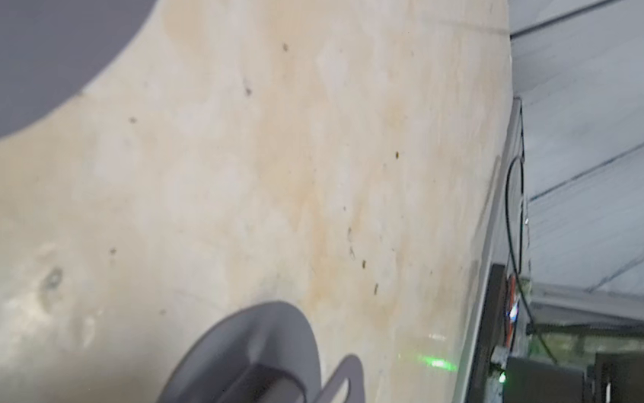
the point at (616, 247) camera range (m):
0.687
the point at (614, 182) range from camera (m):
0.633
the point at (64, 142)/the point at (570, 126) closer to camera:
point at (64, 142)
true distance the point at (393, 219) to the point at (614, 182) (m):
0.505
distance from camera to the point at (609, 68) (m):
0.552
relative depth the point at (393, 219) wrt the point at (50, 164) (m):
0.154
